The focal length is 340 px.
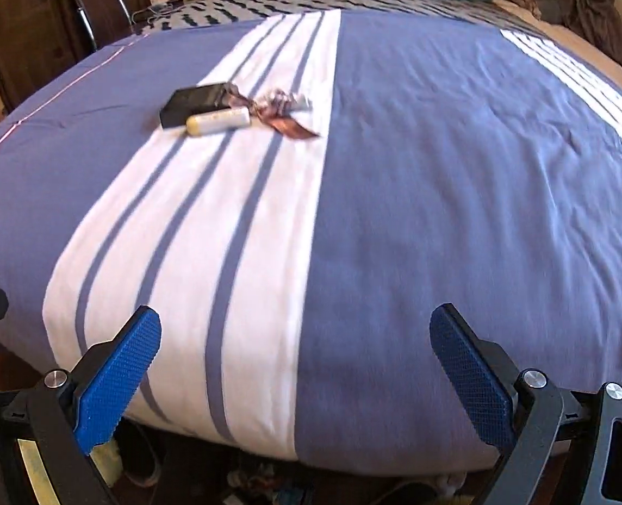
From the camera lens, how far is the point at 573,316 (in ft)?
0.54

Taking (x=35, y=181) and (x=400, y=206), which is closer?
(x=400, y=206)

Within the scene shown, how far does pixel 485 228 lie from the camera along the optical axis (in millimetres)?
207

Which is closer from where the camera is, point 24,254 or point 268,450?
point 268,450

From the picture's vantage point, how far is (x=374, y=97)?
352 mm

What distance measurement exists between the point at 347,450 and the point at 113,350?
0.16m

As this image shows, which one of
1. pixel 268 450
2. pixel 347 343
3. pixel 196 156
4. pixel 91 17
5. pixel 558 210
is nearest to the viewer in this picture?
pixel 347 343

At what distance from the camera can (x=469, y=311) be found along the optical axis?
175 mm

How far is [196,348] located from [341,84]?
34.8 cm

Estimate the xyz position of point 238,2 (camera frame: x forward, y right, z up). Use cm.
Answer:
(105.8, -28.6, 100.8)

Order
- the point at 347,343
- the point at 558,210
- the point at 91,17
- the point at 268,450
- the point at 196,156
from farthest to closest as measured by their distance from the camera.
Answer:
the point at 91,17 > the point at 196,156 > the point at 558,210 > the point at 268,450 > the point at 347,343

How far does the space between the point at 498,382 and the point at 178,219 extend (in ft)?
0.75

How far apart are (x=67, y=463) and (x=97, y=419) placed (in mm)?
24

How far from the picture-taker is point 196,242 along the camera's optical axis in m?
0.22

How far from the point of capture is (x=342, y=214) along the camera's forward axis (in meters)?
0.22

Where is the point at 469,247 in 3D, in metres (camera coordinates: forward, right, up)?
(0.199, 0.102, 0.001)

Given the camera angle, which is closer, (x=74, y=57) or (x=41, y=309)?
(x=41, y=309)

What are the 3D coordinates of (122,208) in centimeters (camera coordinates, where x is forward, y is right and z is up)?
(25.1, -16.0, 3.4)

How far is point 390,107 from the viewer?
33.2 cm

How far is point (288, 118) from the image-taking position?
0.32 m

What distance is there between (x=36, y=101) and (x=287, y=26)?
1.981 feet

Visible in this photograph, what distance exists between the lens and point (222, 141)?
0.31m

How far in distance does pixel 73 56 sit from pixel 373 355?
188.7 cm
